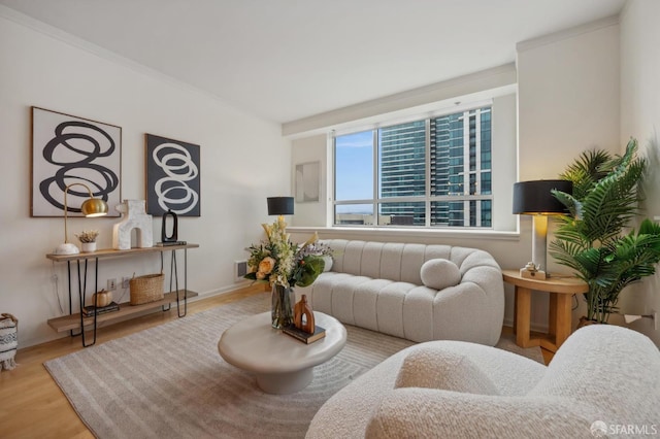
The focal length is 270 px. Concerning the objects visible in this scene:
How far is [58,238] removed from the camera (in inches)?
97.1

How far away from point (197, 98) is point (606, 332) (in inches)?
169

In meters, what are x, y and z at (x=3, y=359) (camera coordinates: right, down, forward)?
(-2.37, 1.01, 1.95)

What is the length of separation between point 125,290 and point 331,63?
10.9 feet

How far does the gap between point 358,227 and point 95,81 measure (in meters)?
3.66

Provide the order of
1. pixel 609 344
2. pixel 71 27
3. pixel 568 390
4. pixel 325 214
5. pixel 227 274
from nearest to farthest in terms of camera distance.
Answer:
pixel 568 390, pixel 609 344, pixel 71 27, pixel 227 274, pixel 325 214

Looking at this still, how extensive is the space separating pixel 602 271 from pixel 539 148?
49.2 inches

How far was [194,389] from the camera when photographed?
5.70ft

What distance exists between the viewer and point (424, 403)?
494 millimetres

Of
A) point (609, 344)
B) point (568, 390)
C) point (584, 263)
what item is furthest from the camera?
point (584, 263)

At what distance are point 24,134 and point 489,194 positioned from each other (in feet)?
15.7

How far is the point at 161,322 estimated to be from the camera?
9.36 ft

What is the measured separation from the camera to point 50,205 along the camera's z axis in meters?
2.40

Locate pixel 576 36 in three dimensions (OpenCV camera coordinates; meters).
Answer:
(2.22, -1.65, 2.42)

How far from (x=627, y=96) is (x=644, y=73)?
1.01ft

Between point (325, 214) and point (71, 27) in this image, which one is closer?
point (71, 27)

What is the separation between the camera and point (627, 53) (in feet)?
7.04

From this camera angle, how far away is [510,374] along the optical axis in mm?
1086

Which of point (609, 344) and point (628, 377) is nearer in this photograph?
point (628, 377)

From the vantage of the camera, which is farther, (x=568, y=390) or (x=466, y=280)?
(x=466, y=280)

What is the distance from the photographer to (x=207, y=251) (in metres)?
3.74

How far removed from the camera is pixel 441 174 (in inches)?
150

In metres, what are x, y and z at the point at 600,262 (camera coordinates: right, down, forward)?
(1.93, 0.31, 1.92)
